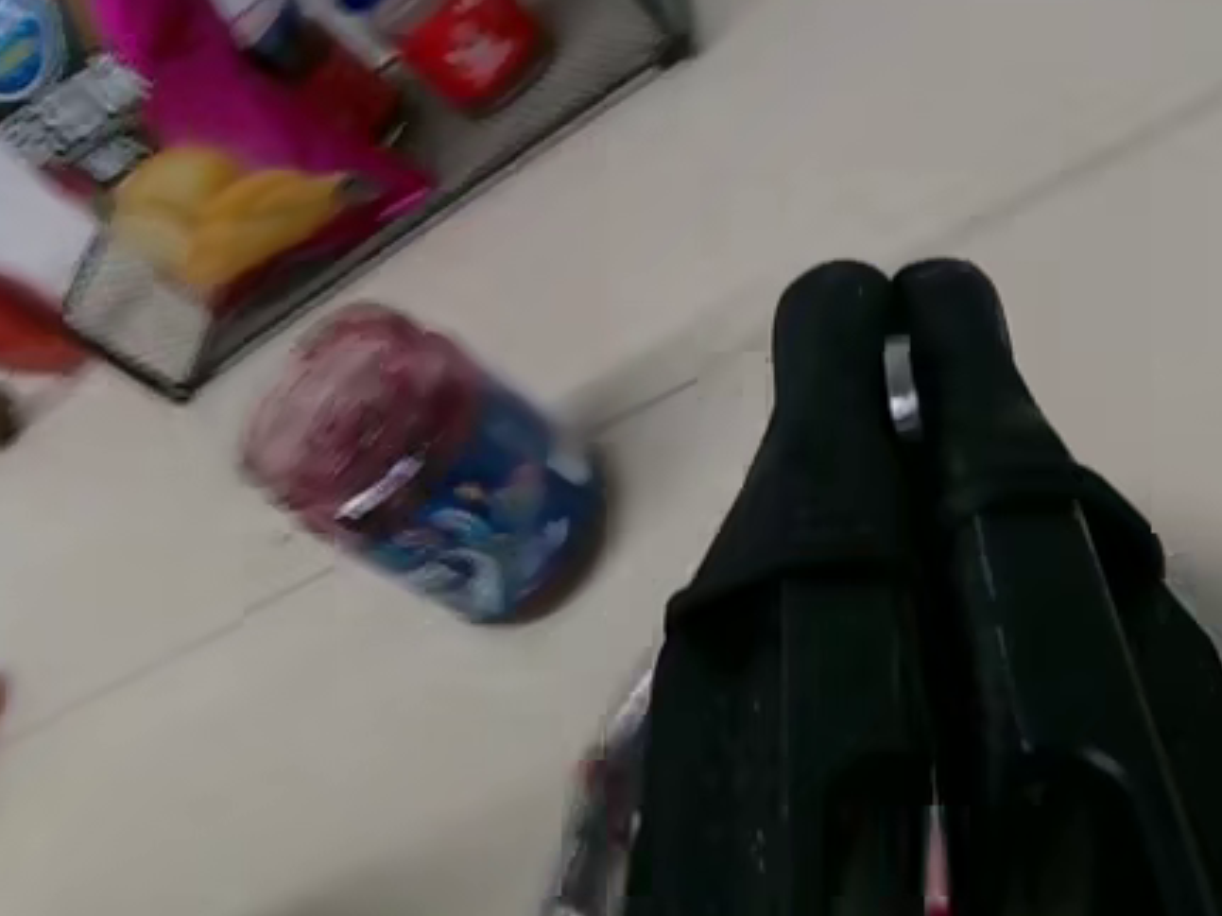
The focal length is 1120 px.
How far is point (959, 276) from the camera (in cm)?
10.0
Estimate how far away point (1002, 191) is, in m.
0.302
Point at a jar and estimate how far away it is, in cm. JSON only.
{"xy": [387, 440], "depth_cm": 26.6}
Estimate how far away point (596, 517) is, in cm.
31.0
